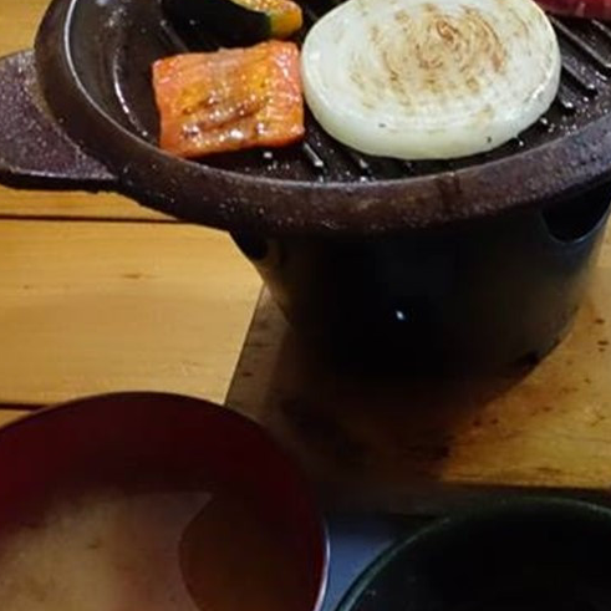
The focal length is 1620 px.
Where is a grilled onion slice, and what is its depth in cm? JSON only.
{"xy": [429, 70], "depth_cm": 41.9}
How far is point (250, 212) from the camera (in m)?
0.374
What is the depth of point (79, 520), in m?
0.437
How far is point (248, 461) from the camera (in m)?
0.436
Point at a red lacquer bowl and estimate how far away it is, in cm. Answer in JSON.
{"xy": [14, 493], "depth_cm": 43.6}
